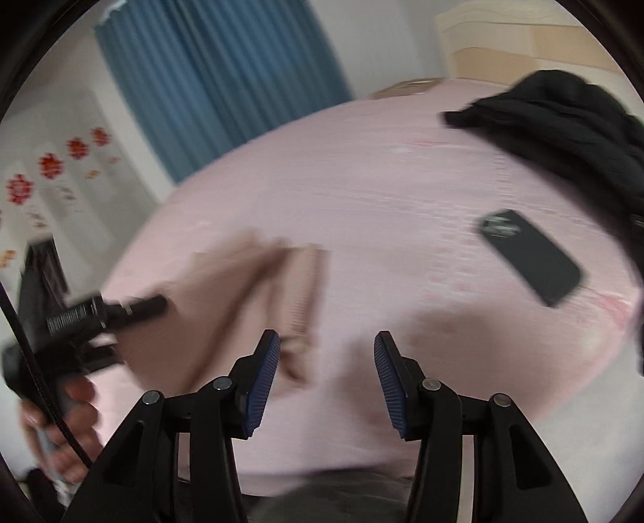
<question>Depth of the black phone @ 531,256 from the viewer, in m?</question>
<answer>0.197 meters</answer>
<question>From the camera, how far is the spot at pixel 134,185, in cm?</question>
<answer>187.7 centimeters</answer>
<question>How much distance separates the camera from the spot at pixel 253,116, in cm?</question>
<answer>176.5 centimeters</answer>
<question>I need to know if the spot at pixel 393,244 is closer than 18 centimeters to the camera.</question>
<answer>no</answer>
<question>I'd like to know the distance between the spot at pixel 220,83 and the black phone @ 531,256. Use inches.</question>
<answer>91.2 inches</answer>
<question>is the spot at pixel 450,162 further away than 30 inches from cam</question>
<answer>no</answer>
